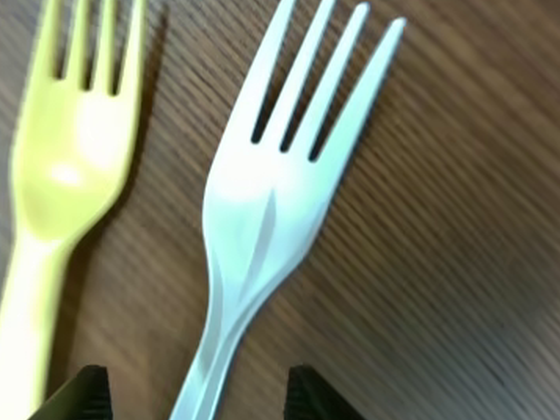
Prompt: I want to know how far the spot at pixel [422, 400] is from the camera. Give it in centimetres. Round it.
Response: 13 cm

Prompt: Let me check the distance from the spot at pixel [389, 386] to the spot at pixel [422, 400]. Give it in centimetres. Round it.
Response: 1 cm

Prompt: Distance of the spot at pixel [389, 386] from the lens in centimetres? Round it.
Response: 13 cm

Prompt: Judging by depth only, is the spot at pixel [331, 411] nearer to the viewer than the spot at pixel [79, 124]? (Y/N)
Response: Y

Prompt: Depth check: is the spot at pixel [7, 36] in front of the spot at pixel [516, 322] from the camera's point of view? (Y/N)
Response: Y

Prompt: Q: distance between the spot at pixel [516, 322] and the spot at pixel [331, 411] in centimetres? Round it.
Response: 7 cm

